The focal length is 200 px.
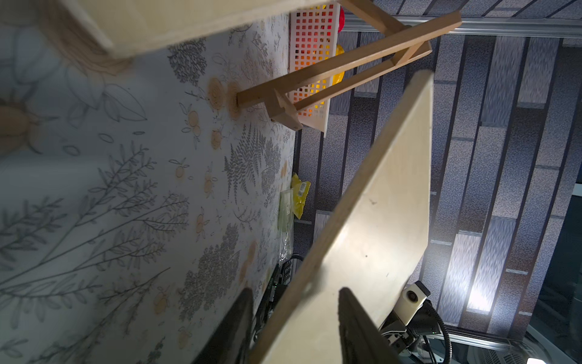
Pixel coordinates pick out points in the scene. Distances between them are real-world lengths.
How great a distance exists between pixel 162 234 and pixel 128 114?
7.9 centimetres

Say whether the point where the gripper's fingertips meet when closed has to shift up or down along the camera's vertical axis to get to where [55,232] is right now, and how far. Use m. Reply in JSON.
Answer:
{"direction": "up", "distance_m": 0.030}

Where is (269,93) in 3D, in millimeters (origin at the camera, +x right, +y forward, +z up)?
(-28, 241, 96)

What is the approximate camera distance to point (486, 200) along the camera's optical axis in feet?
2.364

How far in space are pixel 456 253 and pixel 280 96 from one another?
869mm

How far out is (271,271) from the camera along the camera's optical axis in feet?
1.972

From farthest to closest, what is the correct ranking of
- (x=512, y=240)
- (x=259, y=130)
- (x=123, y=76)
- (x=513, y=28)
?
(x=512, y=240) → (x=513, y=28) → (x=259, y=130) → (x=123, y=76)

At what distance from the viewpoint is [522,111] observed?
67.8 cm

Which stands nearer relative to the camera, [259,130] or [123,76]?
[123,76]

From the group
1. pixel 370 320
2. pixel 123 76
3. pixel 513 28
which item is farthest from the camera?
pixel 513 28

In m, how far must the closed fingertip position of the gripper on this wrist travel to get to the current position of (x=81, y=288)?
0.103

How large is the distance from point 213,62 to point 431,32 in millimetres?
226

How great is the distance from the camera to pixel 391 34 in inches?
9.52

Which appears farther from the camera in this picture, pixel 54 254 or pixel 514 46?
pixel 514 46

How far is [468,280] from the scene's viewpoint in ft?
2.484

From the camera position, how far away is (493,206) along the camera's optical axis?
28.31 inches

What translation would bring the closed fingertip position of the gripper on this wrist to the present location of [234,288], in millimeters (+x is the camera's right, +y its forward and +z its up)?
(-90, 213, -102)

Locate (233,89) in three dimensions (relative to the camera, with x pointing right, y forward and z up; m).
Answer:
(-0.070, 0.235, 0.099)

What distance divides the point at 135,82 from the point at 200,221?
0.397 feet

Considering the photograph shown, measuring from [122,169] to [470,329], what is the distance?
114.2 cm

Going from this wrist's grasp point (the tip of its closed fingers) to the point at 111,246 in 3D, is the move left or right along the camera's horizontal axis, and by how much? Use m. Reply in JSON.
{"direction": "left", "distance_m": 0.099}

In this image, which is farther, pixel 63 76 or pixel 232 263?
pixel 232 263

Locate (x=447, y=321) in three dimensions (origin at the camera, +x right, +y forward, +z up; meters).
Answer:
(0.590, 0.783, -0.506)

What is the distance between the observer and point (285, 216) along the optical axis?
0.641 metres

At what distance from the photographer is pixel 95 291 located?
0.105 m

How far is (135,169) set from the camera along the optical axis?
4.71 inches

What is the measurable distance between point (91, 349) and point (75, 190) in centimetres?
8.0
